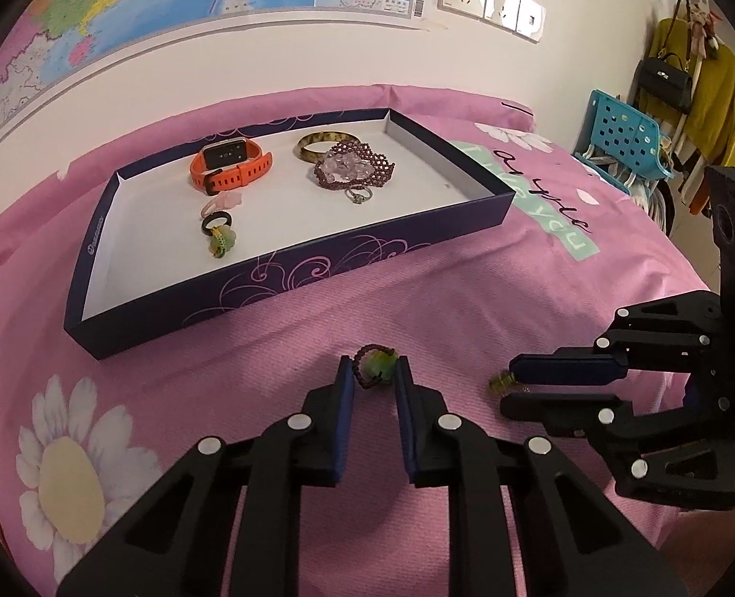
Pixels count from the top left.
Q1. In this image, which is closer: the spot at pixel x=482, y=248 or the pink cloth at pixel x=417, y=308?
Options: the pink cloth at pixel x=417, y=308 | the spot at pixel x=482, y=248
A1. the pink cloth at pixel x=417, y=308

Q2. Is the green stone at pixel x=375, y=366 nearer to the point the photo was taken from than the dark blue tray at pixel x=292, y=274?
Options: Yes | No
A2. Yes

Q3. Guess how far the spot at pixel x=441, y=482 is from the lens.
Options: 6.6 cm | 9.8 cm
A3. 6.6 cm

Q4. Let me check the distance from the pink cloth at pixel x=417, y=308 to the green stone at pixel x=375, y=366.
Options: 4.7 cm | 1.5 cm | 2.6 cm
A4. 4.7 cm

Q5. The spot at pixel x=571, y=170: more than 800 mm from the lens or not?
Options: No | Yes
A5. No

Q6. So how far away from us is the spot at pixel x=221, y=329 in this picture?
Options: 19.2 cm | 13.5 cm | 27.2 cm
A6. 13.5 cm

